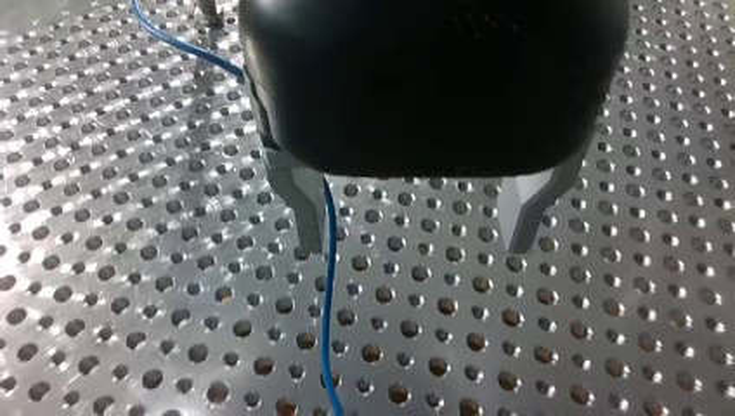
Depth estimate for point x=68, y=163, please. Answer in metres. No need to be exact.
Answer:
Approx. 0.28 metres.
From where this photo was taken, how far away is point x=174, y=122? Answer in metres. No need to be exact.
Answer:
Approx. 0.30 metres.
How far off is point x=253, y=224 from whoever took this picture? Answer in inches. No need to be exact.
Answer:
Approx. 10 inches.
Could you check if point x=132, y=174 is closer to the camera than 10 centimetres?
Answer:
Nope.
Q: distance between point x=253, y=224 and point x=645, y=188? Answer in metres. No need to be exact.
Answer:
Approx. 0.20 metres.
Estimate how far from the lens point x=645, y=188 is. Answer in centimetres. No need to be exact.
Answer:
Approx. 27 centimetres.
